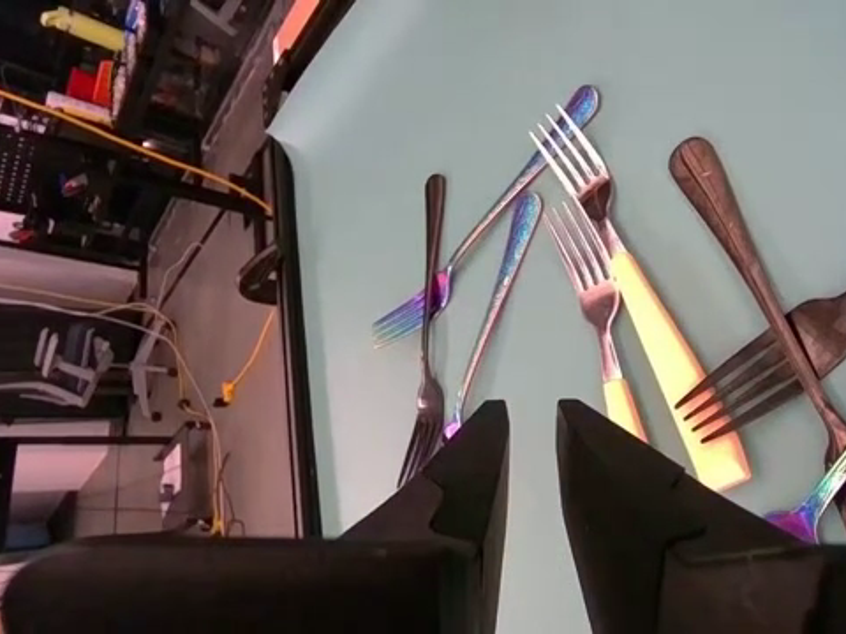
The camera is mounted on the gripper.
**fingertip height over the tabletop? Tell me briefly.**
I'd estimate 14.3 centimetres.

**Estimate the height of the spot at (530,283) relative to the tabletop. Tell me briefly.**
Its height is 0.0 centimetres.

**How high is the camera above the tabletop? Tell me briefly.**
The camera is at 22.7 centimetres.

